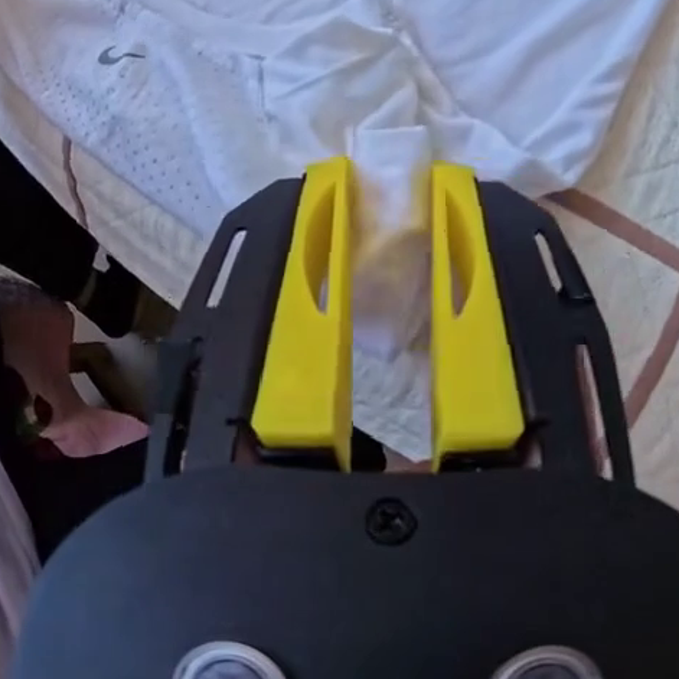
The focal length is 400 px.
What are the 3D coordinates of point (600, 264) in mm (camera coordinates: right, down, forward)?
(113, -27, 150)

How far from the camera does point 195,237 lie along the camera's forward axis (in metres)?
0.186

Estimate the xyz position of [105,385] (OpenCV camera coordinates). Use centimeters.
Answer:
(-43.5, 10.8, 71.2)

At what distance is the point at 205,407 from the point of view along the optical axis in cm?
7.2

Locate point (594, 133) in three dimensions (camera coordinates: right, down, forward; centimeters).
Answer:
(11.5, -8.7, 14.0)

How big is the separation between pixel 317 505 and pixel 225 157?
15.6 cm

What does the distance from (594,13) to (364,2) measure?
0.419ft

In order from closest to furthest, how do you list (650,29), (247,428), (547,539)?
(547,539), (247,428), (650,29)

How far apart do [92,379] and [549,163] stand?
2.592ft

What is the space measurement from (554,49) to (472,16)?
0.149 feet

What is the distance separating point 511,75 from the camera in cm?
14.6

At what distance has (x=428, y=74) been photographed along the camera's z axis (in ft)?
0.484

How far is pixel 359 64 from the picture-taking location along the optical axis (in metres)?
0.146

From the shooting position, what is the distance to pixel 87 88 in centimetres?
17.6

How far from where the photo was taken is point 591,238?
15.0 cm

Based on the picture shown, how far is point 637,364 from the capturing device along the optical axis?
0.153 m

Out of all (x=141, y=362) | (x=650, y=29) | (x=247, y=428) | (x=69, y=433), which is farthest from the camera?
(x=141, y=362)

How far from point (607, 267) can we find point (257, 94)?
18.0cm

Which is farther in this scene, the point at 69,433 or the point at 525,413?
the point at 69,433

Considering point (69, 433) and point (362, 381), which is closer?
point (362, 381)

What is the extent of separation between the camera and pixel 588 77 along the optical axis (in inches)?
5.39

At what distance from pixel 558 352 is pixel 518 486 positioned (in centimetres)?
2.8

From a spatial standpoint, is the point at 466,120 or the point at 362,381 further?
the point at 362,381
